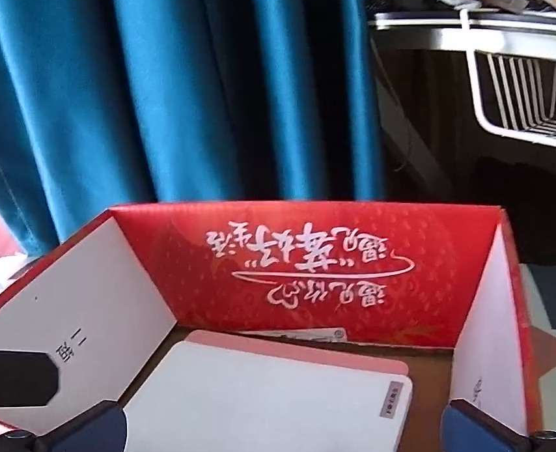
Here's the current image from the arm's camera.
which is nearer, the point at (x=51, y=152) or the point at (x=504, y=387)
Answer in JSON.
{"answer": "point at (x=504, y=387)"}

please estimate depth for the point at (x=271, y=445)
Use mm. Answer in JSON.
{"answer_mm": 254}

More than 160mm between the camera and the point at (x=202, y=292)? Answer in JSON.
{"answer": true}

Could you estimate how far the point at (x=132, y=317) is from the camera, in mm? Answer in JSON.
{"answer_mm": 370}

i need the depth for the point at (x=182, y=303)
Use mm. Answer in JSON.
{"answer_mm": 401}

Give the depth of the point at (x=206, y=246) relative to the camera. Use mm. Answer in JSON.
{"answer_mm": 369}

